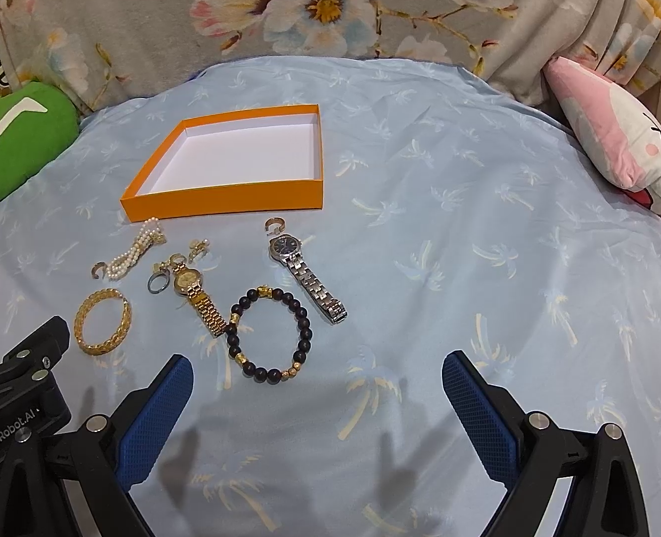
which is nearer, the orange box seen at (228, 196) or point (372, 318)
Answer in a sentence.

Looking at the orange box seen at (228, 196) and point (372, 318), the camera sits closer to point (372, 318).

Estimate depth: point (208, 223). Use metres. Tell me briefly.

Measured from the camera, point (208, 223) is 0.270 m away.

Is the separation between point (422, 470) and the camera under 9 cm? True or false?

false

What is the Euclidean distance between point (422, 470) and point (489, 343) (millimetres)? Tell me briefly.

From point (422, 470) to point (489, 343) it is 98 mm.

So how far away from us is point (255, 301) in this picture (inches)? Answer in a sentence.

The estimated depth of point (255, 301) from the camera is 8.4 in.

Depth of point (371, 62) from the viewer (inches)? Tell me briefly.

The range from the camera to point (371, 62) is 20.3 in.

